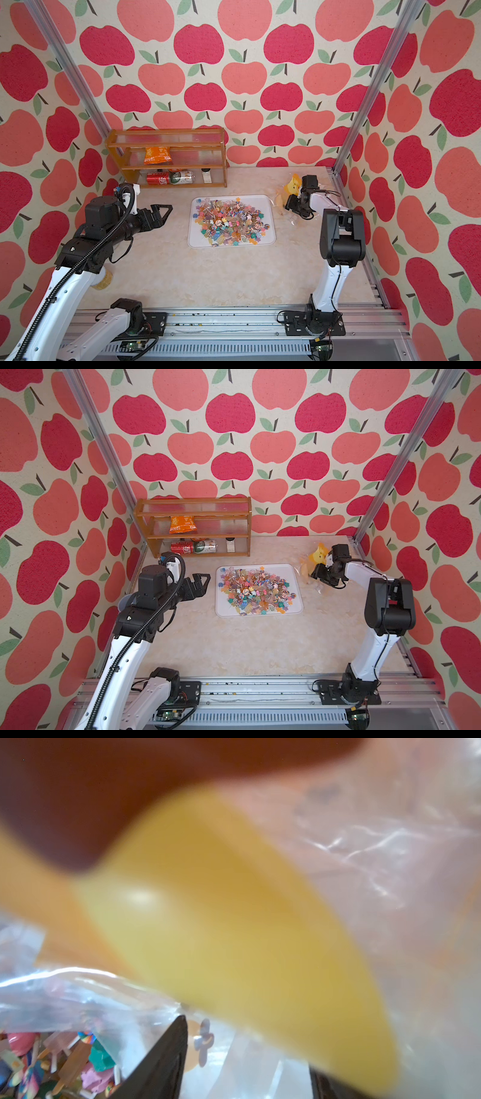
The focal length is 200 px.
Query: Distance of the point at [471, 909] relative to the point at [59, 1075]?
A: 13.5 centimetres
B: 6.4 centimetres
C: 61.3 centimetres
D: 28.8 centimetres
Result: D
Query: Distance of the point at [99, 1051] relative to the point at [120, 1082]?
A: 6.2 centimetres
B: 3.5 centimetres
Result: B
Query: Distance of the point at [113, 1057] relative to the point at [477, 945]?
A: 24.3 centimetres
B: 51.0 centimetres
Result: A
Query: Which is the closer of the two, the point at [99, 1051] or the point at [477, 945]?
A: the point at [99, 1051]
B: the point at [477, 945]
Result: B
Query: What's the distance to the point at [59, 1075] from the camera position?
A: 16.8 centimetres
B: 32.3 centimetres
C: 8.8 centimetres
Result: A
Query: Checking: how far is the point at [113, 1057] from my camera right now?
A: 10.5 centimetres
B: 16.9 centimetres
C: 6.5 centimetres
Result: B
